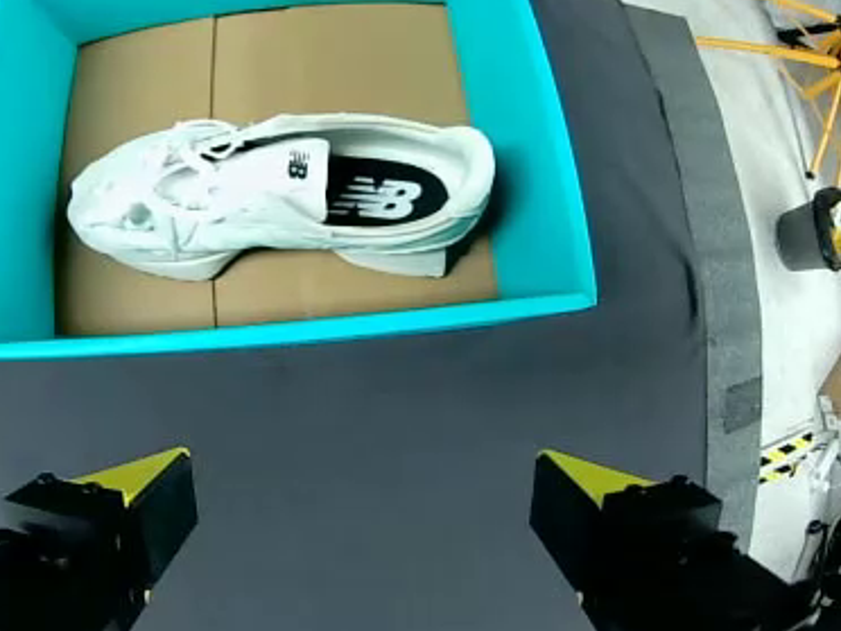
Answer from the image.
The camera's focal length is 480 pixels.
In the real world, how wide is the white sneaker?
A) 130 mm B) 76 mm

B

